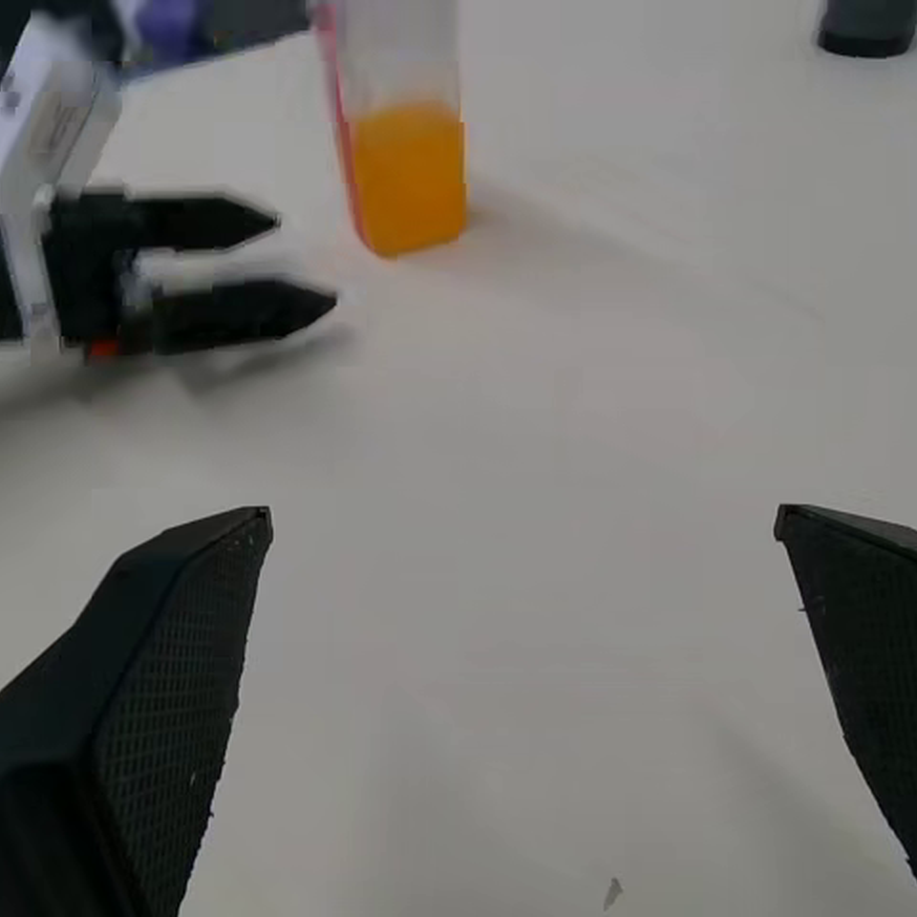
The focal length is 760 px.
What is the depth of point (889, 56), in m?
0.509
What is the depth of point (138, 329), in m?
0.295
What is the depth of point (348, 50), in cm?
31.3
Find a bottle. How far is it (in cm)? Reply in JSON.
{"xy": [388, 48], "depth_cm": 31.9}
